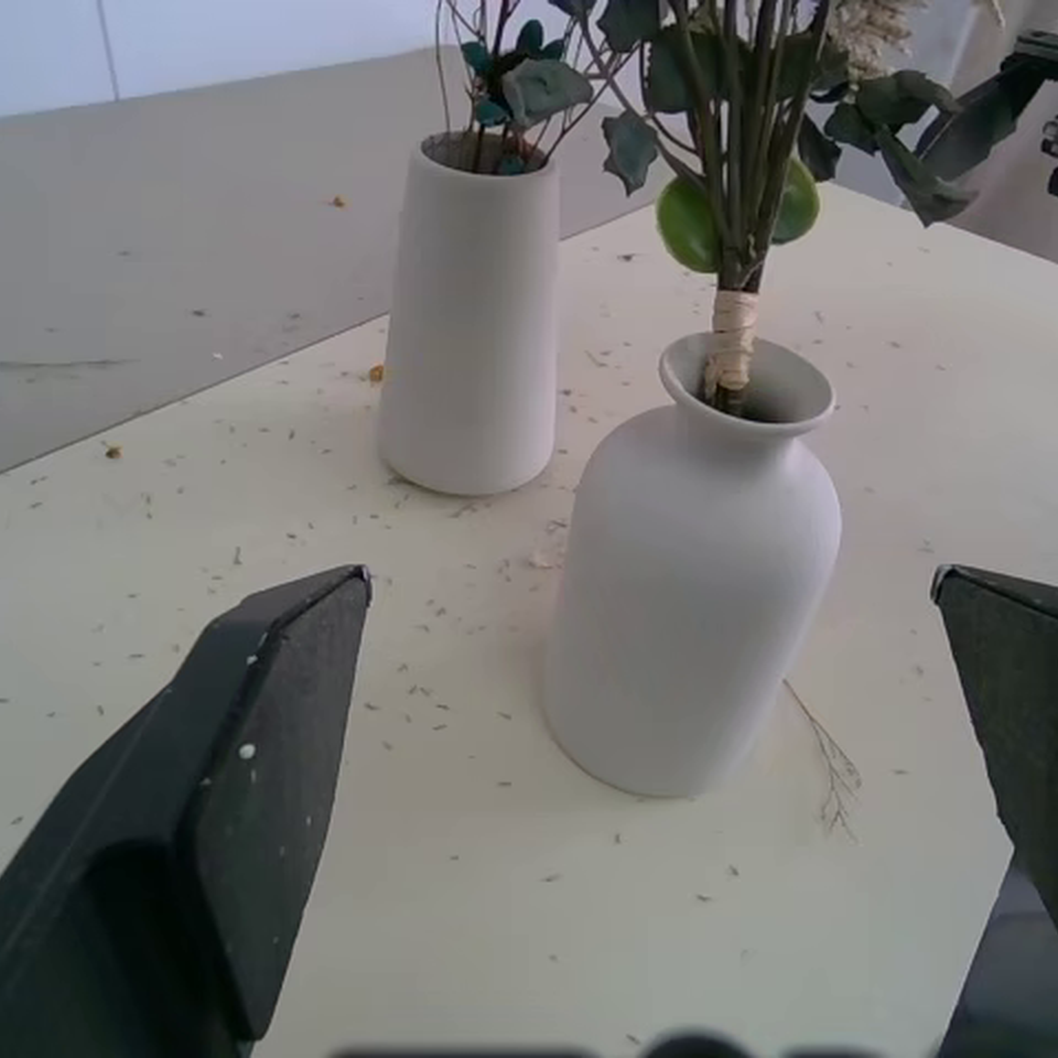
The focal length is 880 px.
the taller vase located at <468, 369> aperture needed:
6.5 cm.
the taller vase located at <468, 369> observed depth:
33.9 cm.
